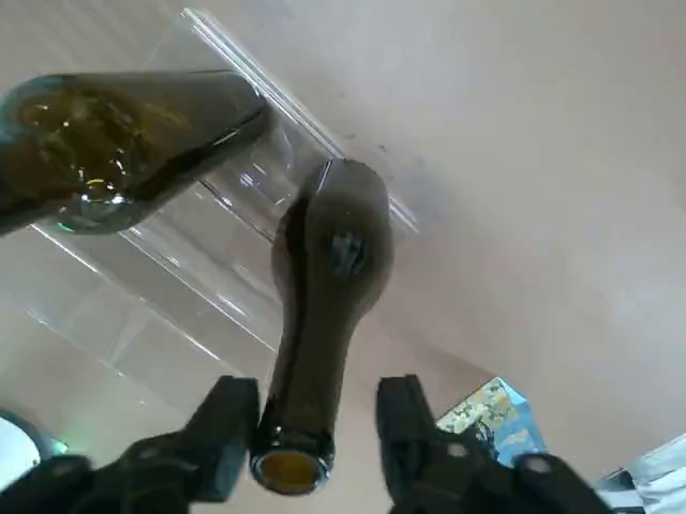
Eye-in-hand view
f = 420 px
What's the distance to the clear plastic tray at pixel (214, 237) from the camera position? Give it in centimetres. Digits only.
45.2

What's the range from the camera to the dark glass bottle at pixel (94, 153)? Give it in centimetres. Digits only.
16.5

